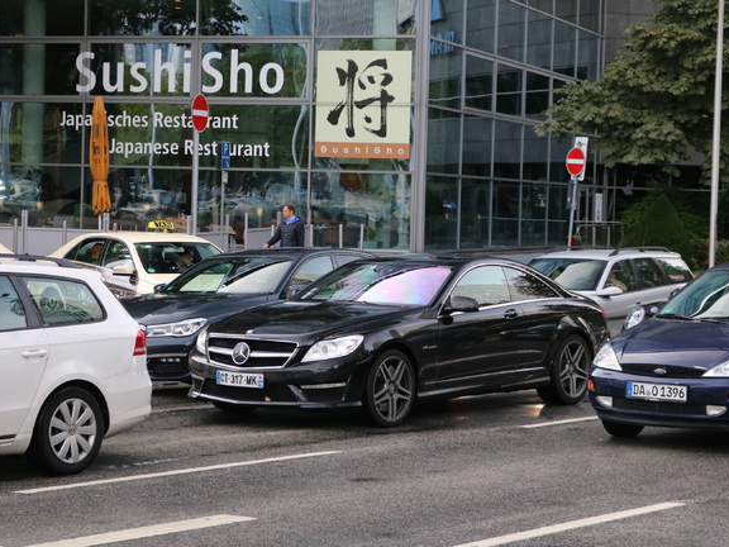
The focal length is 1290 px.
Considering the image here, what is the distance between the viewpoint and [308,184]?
3084 cm

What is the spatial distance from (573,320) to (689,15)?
70.6ft

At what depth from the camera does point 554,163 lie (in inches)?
1534

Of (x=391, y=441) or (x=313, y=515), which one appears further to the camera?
(x=391, y=441)

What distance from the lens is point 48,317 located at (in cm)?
857

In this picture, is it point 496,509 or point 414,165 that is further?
point 414,165

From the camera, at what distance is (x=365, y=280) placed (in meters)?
12.1

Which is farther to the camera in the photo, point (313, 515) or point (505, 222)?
point (505, 222)

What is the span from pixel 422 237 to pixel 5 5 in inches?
498

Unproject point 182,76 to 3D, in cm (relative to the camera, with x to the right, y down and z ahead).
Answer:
(-452, -490, 3201)

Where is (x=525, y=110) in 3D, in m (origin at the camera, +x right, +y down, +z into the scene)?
(4.57, -4.61, 36.46)

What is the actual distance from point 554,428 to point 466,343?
3.65 ft

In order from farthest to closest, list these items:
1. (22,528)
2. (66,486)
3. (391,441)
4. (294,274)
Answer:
(294,274) → (391,441) → (66,486) → (22,528)

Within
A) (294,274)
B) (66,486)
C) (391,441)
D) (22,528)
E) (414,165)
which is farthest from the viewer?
(414,165)

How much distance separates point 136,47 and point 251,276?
19597 mm

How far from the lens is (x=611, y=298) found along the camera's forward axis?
17.6m

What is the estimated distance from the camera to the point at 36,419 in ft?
27.3

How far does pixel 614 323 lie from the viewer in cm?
1747

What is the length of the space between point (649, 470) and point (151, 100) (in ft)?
81.3

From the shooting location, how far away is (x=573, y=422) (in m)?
11.8

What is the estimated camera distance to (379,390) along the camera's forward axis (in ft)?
35.8

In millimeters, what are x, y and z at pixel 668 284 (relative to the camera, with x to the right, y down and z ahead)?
(4393, 155, 18584)

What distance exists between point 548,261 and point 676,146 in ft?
48.3
